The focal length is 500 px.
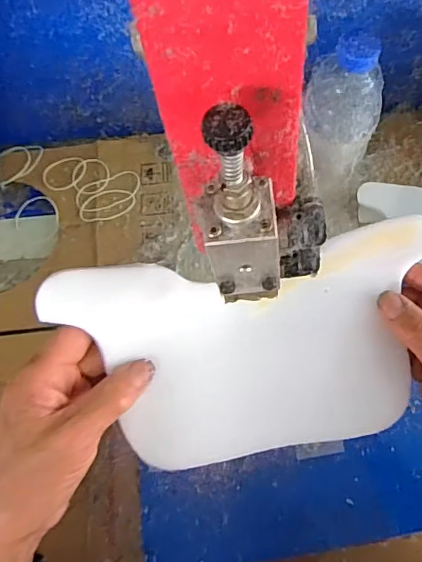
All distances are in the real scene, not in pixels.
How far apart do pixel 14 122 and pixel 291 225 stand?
49.2cm

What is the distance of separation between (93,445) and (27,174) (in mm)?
446

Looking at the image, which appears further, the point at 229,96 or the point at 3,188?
the point at 3,188

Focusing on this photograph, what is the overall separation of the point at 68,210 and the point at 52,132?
108 mm

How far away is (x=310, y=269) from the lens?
292 millimetres

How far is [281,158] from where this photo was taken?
229 millimetres

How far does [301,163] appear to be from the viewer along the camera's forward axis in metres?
0.26

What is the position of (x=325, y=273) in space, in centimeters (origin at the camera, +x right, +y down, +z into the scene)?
(8.1, -0.6, 34.2)

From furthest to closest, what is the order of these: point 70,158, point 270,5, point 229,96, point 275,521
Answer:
point 70,158 > point 275,521 > point 229,96 > point 270,5

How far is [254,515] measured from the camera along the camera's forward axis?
474mm

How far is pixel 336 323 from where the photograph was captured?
0.34 m

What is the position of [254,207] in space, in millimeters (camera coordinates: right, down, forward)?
(21, -35, 227)

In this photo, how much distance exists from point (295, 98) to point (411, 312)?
18.2 centimetres

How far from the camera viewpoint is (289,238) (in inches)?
10.15

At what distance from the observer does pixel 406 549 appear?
1.603 ft

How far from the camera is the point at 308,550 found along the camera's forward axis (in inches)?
18.22

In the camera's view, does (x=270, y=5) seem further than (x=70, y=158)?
No

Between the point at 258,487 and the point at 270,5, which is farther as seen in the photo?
the point at 258,487

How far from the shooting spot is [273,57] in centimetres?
17.6

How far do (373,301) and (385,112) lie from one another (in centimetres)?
38.9

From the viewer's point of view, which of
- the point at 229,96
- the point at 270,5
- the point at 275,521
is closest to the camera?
the point at 270,5

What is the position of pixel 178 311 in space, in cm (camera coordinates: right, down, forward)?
(-1.9, 1.8, 33.5)

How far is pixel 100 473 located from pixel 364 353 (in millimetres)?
293
